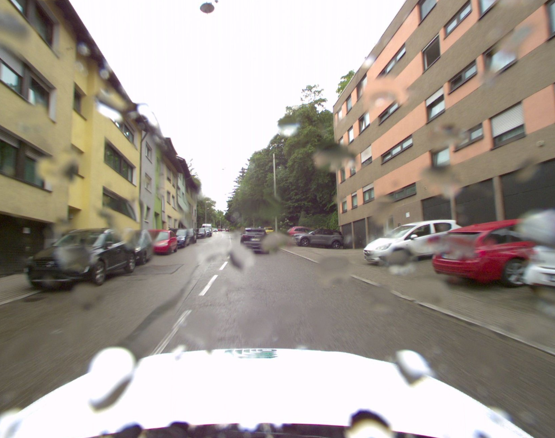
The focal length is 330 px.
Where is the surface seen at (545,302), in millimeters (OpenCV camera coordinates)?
(4936, 1552, 6577)

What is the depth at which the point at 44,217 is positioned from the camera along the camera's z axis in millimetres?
11253

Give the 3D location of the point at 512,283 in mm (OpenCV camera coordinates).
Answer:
(5219, 1450, 7873)

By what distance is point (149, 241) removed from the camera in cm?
1496

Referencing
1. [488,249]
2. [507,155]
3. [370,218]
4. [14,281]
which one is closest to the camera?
[488,249]

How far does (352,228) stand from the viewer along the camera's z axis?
27.4m

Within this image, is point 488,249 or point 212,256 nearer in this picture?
point 488,249

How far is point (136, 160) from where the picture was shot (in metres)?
23.1

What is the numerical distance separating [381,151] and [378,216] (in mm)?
4300

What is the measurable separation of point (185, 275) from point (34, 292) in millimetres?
4166

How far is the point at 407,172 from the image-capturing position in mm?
19393

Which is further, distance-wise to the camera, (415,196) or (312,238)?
(312,238)

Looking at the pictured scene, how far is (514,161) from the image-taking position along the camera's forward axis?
1257 cm

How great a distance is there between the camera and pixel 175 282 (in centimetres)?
896

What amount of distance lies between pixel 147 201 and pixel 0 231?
55.0 feet

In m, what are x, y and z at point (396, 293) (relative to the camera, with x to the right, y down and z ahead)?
(2.77, 1.75, 8.03)

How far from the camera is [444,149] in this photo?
54.8 ft

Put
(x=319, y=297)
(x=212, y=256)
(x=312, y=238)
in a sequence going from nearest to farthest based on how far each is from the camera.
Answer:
(x=319, y=297) → (x=212, y=256) → (x=312, y=238)

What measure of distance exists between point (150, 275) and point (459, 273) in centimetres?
886

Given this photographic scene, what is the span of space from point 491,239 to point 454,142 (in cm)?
918

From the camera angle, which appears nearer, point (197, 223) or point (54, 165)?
point (54, 165)

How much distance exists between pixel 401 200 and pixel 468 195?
525 centimetres

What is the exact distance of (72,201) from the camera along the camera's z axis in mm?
14102
